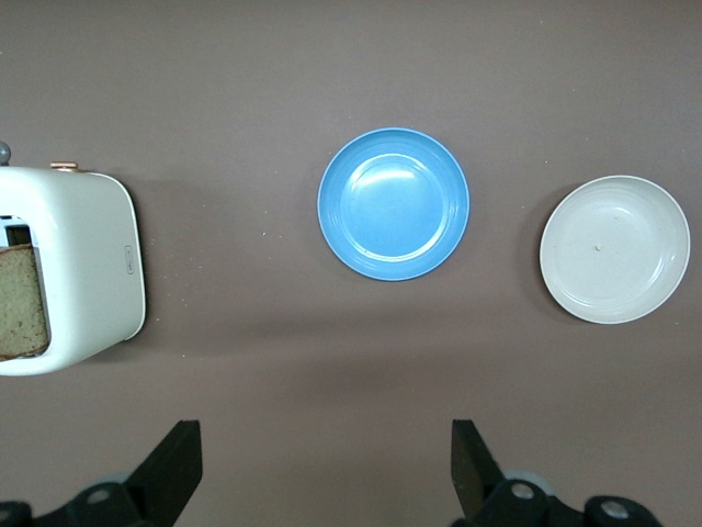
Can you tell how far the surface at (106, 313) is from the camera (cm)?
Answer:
50.2 centimeters
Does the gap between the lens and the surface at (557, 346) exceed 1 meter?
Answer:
Nope
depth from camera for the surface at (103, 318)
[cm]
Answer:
49.6 centimeters
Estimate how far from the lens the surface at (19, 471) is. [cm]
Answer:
64.3 centimeters
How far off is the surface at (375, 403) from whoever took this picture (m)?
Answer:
0.615 meters
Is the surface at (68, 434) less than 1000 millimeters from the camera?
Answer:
Yep
